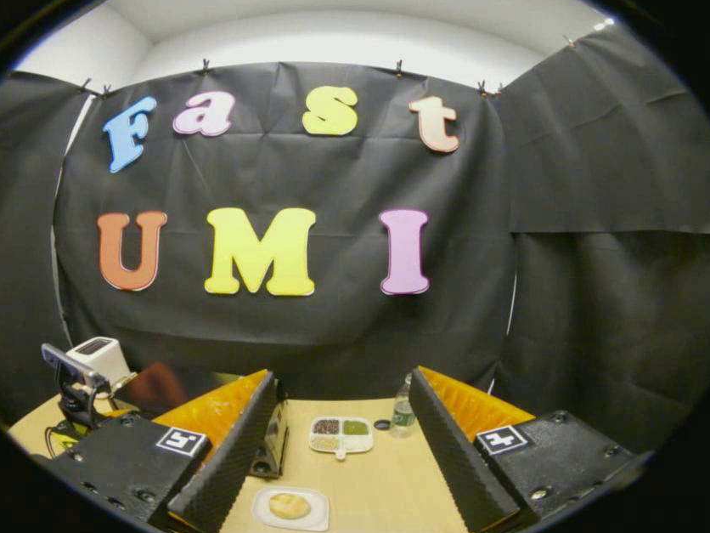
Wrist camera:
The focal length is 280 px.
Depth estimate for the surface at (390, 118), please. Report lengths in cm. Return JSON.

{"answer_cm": 85.9}

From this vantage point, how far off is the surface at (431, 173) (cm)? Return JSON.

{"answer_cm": 87.2}

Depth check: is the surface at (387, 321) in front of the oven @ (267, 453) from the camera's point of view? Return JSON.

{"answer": false}

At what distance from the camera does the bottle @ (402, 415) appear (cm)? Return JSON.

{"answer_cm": 54.2}

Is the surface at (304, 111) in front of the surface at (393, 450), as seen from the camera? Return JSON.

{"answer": false}

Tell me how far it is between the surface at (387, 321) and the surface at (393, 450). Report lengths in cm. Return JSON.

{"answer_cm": 45.1}

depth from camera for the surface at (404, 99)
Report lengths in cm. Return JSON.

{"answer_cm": 87.7}

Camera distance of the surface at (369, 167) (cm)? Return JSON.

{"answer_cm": 83.5}

